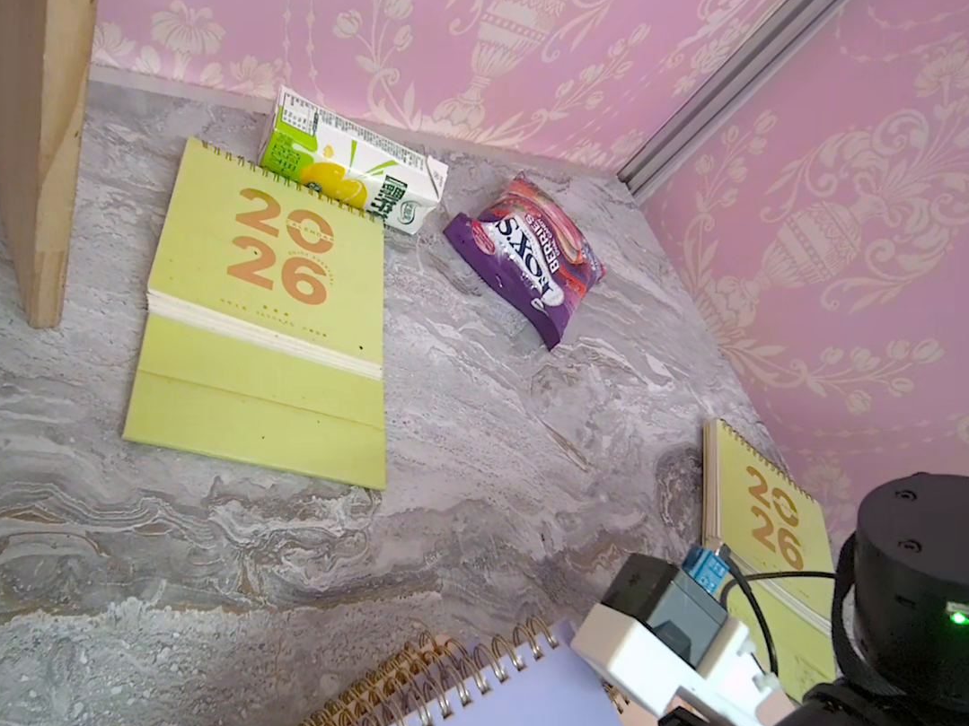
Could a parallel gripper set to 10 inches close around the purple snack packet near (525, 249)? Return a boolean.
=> True
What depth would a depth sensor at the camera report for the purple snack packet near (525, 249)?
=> 20.0 inches.
